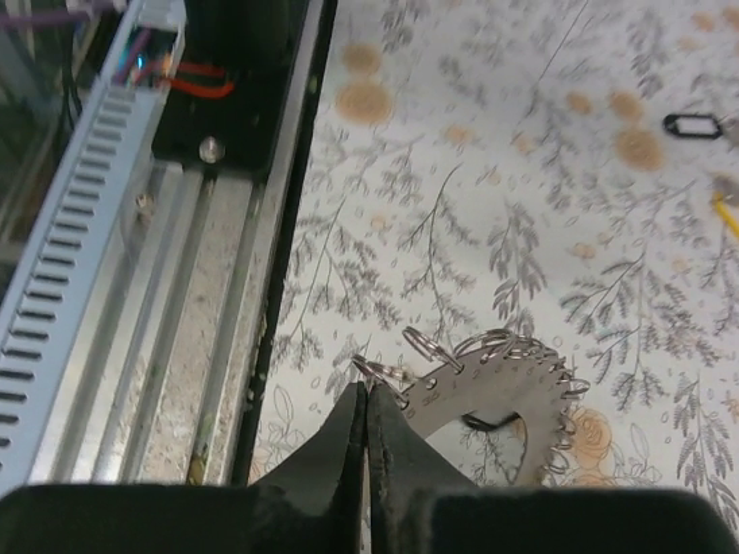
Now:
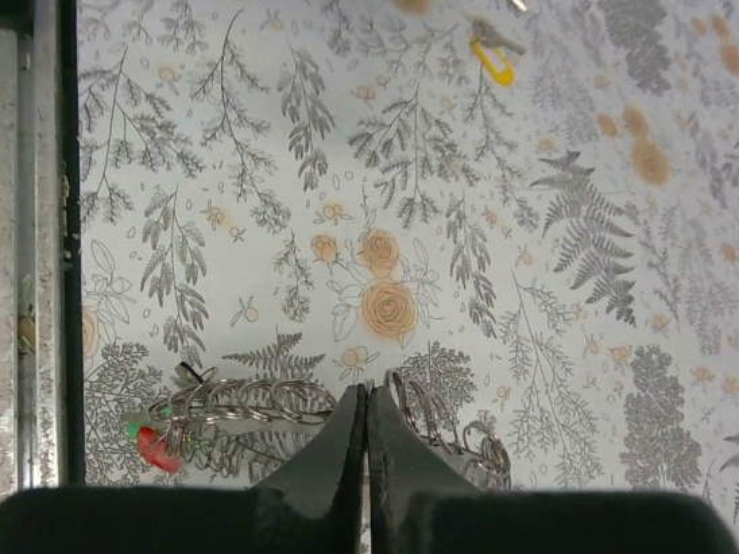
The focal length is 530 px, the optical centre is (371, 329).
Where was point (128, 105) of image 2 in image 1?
[336, 253]
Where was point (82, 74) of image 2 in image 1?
[300, 221]
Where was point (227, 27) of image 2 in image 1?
[443, 181]
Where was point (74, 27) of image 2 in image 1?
[302, 179]
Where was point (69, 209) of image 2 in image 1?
[262, 348]
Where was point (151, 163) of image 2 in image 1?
[348, 311]
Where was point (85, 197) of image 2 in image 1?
[279, 340]
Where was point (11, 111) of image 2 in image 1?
[232, 253]
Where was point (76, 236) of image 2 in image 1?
[262, 378]
